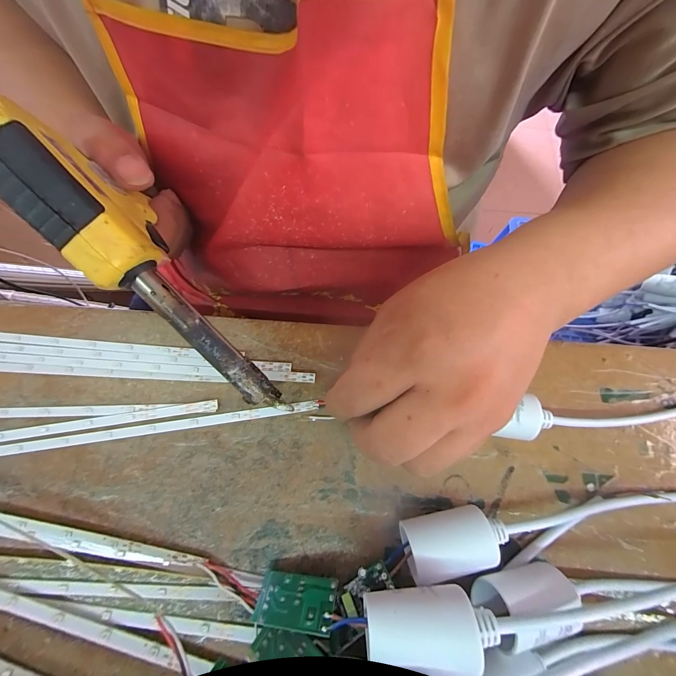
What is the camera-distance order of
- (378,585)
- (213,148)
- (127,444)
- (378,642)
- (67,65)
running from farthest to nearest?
(67,65), (213,148), (127,444), (378,585), (378,642)

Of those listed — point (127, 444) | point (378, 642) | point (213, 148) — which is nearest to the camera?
point (378, 642)

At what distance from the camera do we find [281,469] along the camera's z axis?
0.180 m

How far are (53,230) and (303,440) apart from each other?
0.517 ft

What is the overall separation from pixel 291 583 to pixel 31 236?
0.955 metres

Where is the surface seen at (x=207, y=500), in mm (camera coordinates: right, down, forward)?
(-76, 94, 173)

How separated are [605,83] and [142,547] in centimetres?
38.0

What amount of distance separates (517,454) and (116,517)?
0.785 ft

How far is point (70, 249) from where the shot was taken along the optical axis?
12.5cm

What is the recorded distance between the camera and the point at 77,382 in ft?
0.630

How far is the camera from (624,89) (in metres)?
0.176

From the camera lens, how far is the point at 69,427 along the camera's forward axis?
18.1cm

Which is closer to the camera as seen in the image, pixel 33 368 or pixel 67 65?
pixel 33 368

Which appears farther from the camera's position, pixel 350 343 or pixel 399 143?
pixel 350 343

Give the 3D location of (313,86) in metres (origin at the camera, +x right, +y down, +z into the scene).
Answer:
(-0.011, -0.114, 0.134)

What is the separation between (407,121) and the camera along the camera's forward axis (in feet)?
0.519

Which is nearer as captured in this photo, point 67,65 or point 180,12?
point 180,12

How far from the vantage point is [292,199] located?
0.567ft

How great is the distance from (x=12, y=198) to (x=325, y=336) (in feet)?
0.525

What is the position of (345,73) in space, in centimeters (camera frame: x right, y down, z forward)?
(0.3, -12.0, 13.5)

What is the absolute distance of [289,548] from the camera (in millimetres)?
167

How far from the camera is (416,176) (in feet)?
0.598

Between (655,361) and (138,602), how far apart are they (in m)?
0.349
